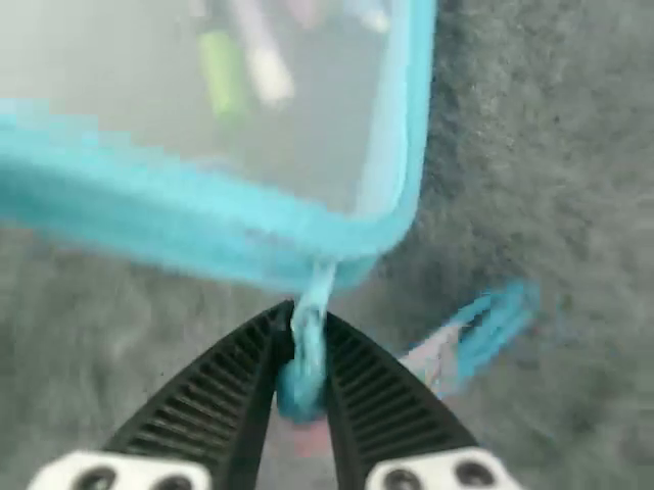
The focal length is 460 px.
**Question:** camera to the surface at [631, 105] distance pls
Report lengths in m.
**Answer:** Somewhere near 0.191 m.

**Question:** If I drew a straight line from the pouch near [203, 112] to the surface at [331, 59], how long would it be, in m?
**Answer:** Approximately 0.054 m.

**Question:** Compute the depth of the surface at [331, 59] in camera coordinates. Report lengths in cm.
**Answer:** The depth is 18.3 cm.

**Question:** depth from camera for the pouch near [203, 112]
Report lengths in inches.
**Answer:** That's 6.7 in.

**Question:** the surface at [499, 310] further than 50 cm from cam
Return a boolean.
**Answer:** false

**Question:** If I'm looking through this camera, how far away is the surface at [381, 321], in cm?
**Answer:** Close to 18.6 cm.

